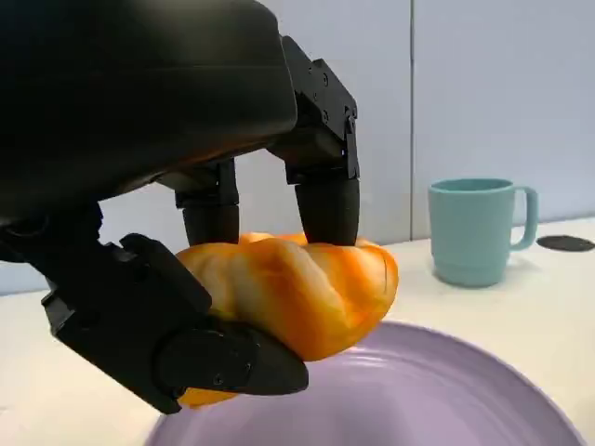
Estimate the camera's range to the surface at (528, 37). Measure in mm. Maybe 407 millimetres.
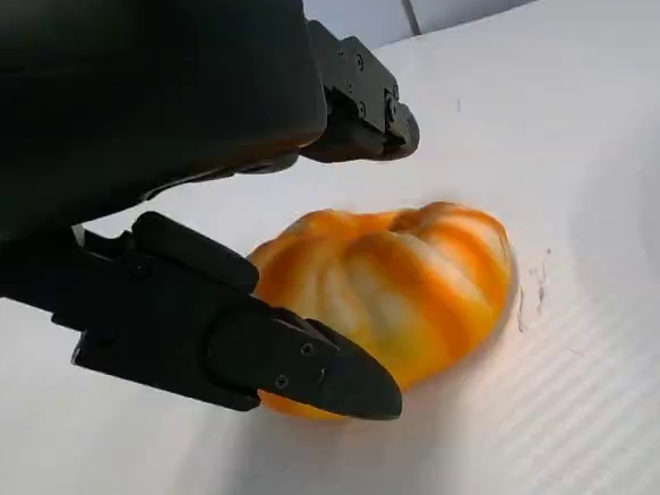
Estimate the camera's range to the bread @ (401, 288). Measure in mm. Maybe 135 millimetres.
